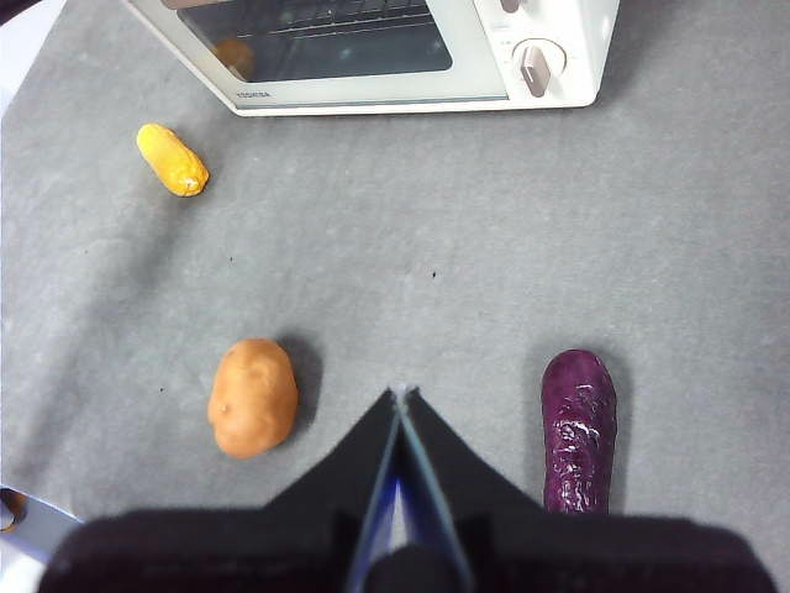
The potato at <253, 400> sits 29.4 centimetres from the gripper's fingertips.
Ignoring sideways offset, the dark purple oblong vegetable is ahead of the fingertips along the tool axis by 16.3 centimetres.
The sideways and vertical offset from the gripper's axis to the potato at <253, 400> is 10.9 centimetres left and 14.5 centimetres down.
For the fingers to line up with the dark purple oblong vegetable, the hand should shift 10.2 centimetres right.
